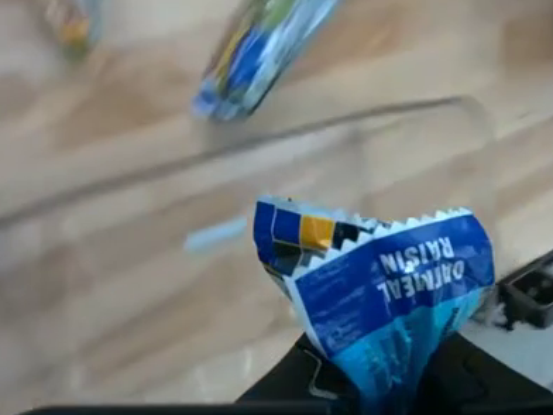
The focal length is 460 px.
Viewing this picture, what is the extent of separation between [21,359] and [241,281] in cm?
13.2

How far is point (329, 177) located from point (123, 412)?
0.932ft

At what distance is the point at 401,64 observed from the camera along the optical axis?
1.014 ft

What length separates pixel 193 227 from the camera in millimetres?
287

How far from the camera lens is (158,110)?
25.9 centimetres

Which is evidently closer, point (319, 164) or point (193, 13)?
point (193, 13)

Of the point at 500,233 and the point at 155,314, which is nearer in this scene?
the point at 155,314

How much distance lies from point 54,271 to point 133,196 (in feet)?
0.192

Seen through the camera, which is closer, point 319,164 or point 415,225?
point 415,225

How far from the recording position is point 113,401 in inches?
11.84

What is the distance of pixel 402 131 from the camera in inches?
12.85

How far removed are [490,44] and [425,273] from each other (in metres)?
0.327

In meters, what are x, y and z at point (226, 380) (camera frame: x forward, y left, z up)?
(0.330, 0.035, -0.125)

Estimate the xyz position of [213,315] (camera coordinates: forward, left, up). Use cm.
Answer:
(31.1, 4.1, -7.3)

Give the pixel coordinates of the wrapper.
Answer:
(381, 371)

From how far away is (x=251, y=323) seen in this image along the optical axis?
1.065 ft

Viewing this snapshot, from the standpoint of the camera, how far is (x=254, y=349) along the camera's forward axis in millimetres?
333

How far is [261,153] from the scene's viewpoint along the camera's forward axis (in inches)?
11.35

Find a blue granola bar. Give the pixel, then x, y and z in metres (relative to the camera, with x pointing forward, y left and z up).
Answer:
(375, 287), at (0.068, -0.015, -0.012)
